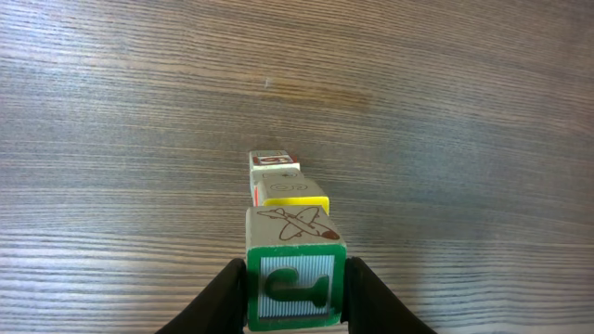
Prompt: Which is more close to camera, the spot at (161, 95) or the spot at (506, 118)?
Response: spot at (161, 95)

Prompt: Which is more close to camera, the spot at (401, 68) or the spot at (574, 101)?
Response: spot at (401, 68)

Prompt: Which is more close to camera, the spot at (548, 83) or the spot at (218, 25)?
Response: spot at (218, 25)

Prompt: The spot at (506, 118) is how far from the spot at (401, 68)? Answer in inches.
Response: 4.7

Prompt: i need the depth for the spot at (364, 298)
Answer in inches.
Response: 2.8

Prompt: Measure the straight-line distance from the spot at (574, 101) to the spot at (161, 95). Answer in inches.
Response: 14.7

